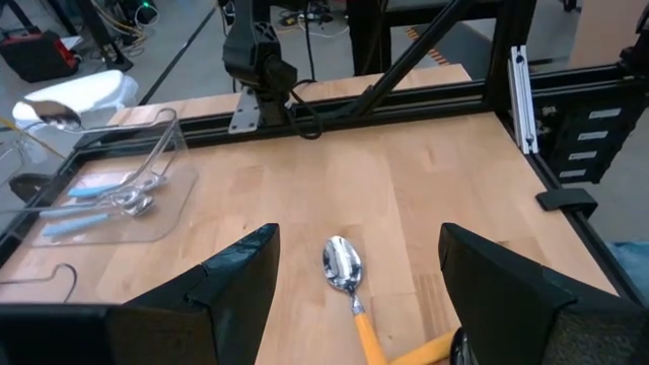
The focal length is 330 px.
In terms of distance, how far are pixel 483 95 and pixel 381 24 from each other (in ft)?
1.207

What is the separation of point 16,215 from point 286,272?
427 mm

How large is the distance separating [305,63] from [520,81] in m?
2.435

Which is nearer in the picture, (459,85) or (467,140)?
(467,140)

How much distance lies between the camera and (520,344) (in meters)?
0.068

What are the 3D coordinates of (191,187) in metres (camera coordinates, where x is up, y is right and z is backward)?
(-0.003, -0.208, -0.503)

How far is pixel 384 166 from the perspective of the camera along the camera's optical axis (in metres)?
0.475

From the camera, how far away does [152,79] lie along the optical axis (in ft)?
9.480

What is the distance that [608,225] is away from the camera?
4.006ft

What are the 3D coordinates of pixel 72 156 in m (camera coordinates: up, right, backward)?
(0.051, -0.452, -0.577)

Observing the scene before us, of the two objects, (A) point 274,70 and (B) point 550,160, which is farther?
(B) point 550,160

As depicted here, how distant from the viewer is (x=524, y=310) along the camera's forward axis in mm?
67

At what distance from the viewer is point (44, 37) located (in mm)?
3007

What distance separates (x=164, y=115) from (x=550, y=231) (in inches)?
26.89

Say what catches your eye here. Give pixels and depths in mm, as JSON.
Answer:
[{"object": "orange-handled spoon", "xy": [349, 289], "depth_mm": 341}]

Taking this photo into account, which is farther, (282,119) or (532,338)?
(282,119)

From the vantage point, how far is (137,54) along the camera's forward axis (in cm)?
342.2

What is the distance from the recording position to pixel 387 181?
0.452 meters
